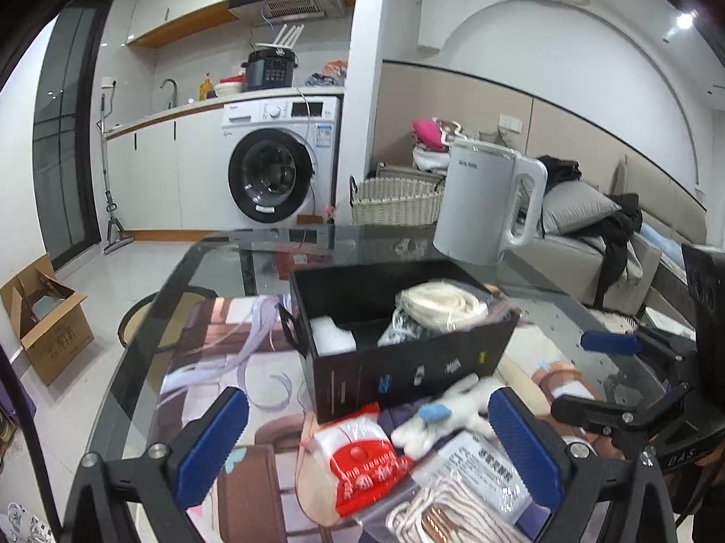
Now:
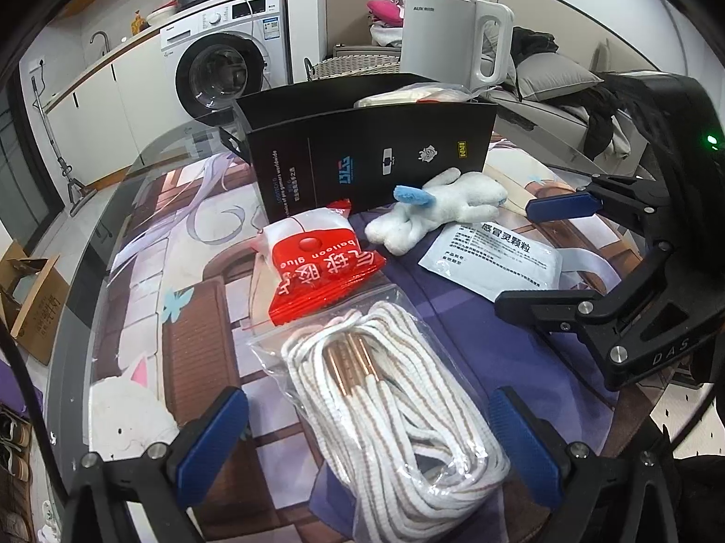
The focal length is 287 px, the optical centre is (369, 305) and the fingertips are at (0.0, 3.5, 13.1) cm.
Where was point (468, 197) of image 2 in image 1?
[478, 409]
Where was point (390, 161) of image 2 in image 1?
[421, 376]
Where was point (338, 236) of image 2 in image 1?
[379, 448]
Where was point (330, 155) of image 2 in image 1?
[375, 375]
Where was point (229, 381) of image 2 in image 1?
[277, 532]
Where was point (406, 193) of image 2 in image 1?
[427, 414]
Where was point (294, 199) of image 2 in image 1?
[340, 401]
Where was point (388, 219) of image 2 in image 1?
[411, 427]
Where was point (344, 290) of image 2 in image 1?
[386, 490]
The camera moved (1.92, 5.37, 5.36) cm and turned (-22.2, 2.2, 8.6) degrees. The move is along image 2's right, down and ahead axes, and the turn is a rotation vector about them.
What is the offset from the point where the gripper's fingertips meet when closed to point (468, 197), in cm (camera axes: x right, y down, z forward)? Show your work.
In image 1: (478, 409)
Lens distortion: too large to triangulate
Depth ≈ 17.2 cm
Right of the camera ≈ 6.5 cm
Down from the camera ≈ -7.1 cm
From the fingertips = (right, down, depth) − fingertips = (6.5, -7.1, 17.2) − (0.0, 3.5, 13.1) = (6.5, -10.6, 4.1) cm
Between the fingers? no
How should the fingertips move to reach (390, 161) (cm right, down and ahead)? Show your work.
In image 1: (421, 376)
Lens distortion: too large to triangulate
Depth ≈ 16.3 cm
Right of the camera ≈ 1.3 cm
Down from the camera ≈ -9.0 cm
From the fingertips = (right, down, depth) − fingertips = (1.3, -9.0, 16.3) − (0.0, 3.5, 13.1) = (1.3, -12.5, 3.2) cm
Between the fingers? no
